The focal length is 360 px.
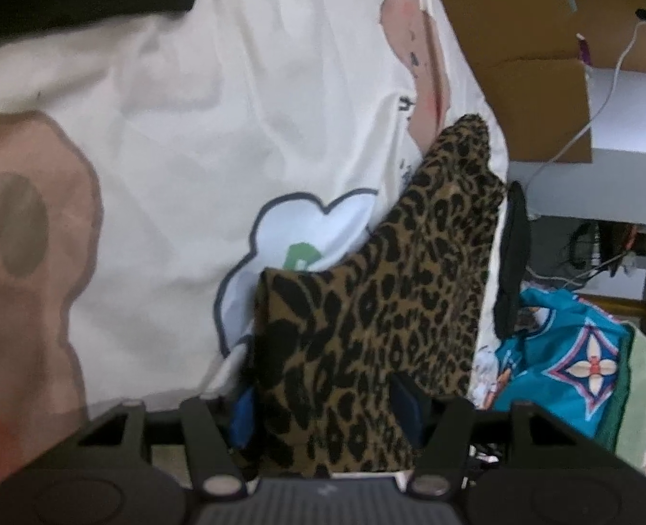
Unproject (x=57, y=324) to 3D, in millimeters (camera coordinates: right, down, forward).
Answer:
(-83, 17, 85)

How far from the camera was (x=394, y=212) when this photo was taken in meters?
0.24

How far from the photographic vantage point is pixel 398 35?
0.26 metres

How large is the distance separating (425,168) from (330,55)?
128 millimetres

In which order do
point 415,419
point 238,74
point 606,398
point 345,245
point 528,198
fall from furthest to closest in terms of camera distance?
point 528,198, point 606,398, point 345,245, point 238,74, point 415,419

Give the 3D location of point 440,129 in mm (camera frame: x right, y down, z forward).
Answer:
(123, -144, 341)

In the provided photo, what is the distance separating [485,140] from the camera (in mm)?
387

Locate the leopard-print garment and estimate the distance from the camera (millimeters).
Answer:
(379,324), 228 millimeters

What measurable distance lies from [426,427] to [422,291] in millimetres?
220

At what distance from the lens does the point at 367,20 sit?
0.22m

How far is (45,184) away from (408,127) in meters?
0.28

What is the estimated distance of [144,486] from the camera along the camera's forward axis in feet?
0.17

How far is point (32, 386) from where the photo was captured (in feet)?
0.25

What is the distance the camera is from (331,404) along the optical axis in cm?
17.6

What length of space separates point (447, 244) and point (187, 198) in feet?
0.88

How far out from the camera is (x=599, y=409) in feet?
1.73

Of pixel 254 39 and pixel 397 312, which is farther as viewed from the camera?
pixel 397 312

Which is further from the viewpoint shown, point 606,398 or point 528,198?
point 528,198
